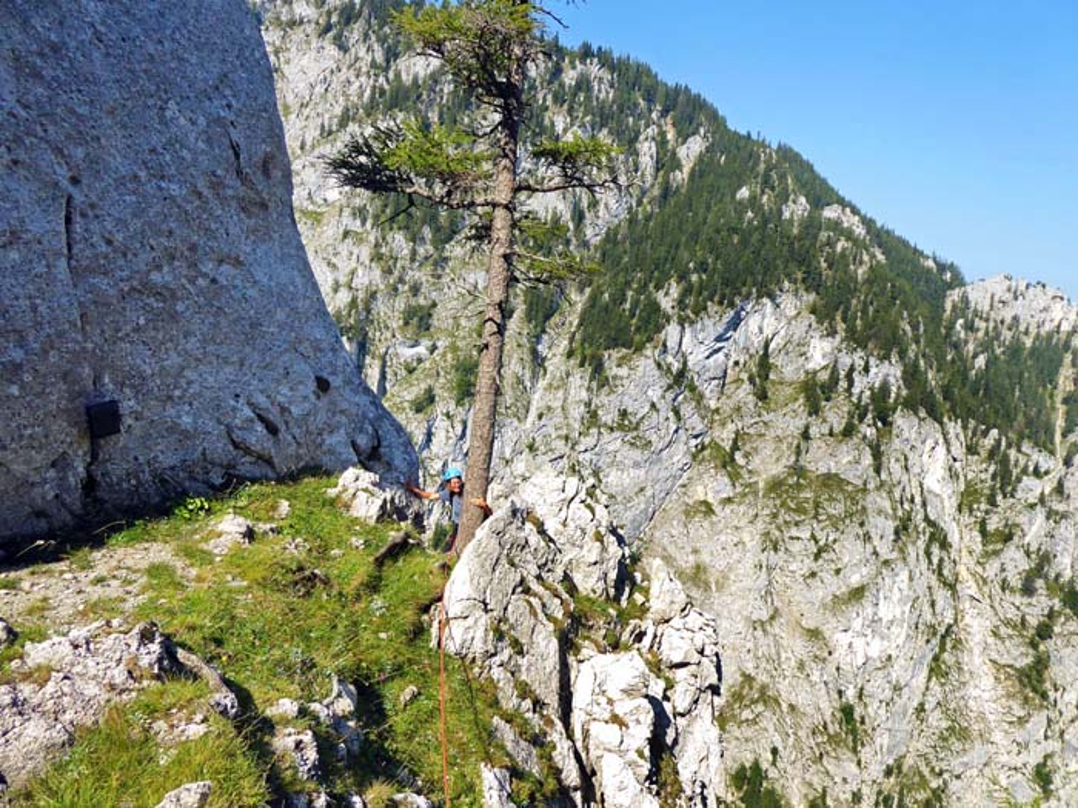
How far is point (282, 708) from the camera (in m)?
7.28
